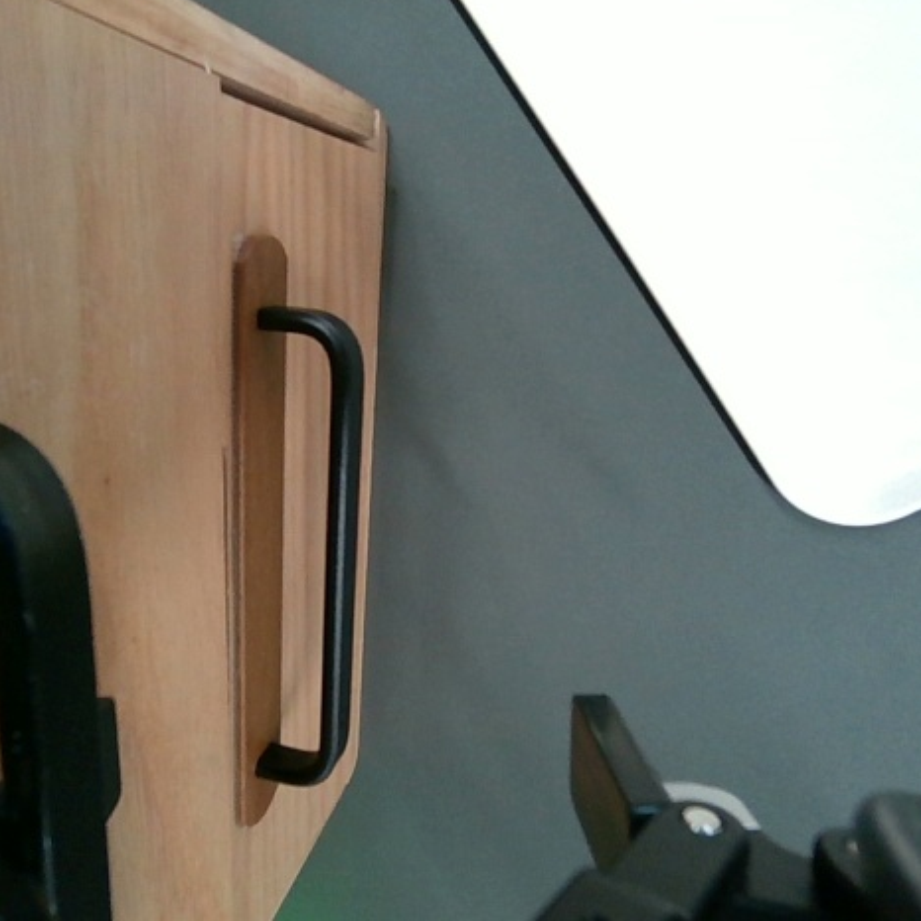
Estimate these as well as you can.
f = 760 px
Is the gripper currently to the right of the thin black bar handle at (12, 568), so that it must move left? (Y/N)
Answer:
Y
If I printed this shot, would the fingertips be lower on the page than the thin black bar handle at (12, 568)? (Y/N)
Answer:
Y
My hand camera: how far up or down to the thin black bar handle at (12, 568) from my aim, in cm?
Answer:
4.4 cm up
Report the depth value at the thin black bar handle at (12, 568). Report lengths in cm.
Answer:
10.2 cm
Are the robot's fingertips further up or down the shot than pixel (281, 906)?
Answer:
up
